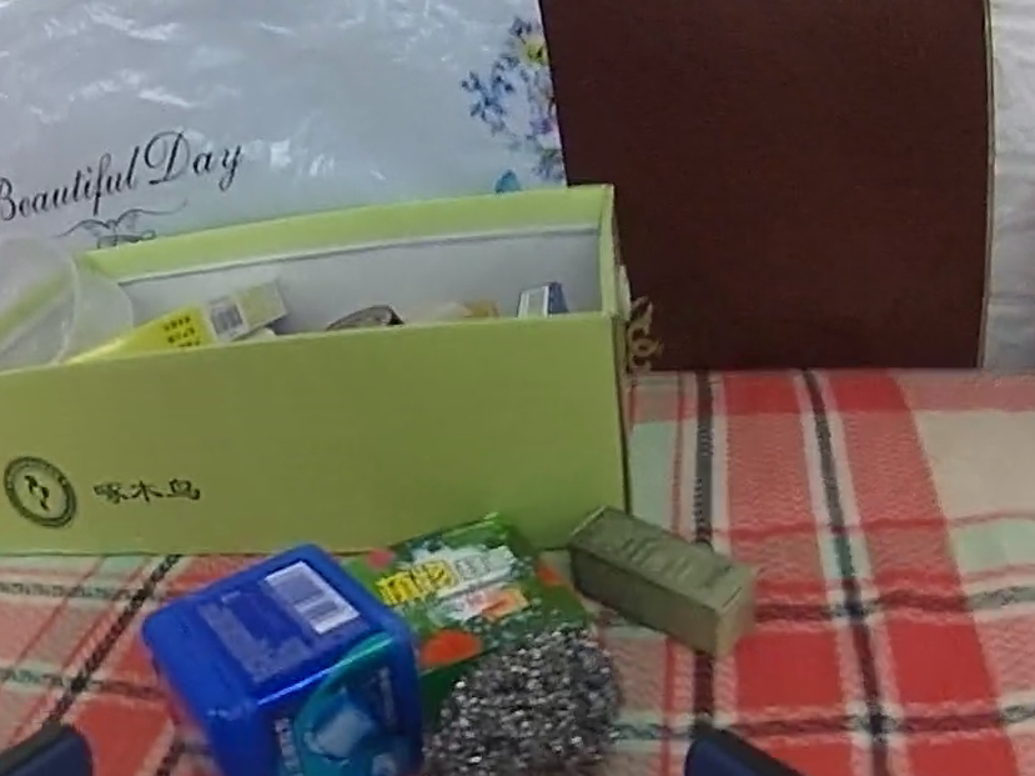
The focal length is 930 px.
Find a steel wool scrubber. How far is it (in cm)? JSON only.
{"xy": [518, 726], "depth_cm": 21.3}
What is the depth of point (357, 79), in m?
0.40
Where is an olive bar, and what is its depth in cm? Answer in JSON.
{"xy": [659, 580], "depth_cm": 27.3}
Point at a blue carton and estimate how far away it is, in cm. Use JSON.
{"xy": [287, 684], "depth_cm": 21.6}
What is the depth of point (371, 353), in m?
0.29
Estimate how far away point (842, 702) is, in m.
0.24
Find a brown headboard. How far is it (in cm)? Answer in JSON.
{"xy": [759, 113], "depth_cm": 36.6}
